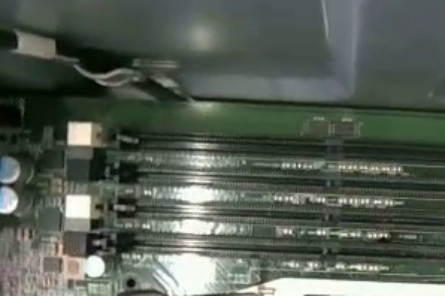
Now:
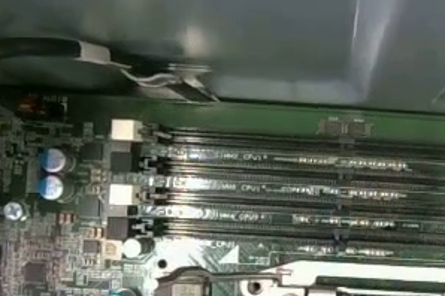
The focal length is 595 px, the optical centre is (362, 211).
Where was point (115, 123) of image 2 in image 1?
[71, 126]
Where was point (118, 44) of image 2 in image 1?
[68, 35]
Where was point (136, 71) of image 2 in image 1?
[89, 65]
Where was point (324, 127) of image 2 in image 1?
[309, 128]
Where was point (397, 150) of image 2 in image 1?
[392, 152]
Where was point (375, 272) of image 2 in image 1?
[369, 290]
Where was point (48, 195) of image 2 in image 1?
[1, 208]
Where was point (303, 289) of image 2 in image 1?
out of view
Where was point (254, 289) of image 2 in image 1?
out of view
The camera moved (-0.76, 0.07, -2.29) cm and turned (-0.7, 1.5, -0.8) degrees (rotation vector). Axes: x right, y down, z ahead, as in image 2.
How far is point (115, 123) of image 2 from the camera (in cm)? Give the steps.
Match in image 1: (71, 126)
Lens distortion: small
Without the rotation = (71, 126) rotated by (0.7, -1.5, 0.8) degrees = (52, 113)
Shift in x = 52 - 115 = -63 px
Pixels from centre = 52 - 362 = -310 px
Depth = (focal length · move right - pixels from centre · move ahead) / shift = (595 · (-0.76) - (-310) · (-2.29)) / (-63) = (-452.2 - 709.9) / (-63) = -1162.1 / (-63) = 18.4 cm
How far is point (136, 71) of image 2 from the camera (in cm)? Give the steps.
Match in image 1: (89, 65)
Lens distortion: small
Without the rotation = (89, 65) rotated by (0.7, -1.5, 0.8) degrees = (71, 51)
Shift in x = 71 - 136 = -65 px
Pixels from centre = 71 - 362 = -291 px
Depth = (focal length · move right - pixels from centre · move ahead) / shift = (595 · (-0.76) - (-291) · (-2.29)) / (-65) = (-452.2 - 666.39) / (-65) = -1118.59 / (-65) = 17.2 cm
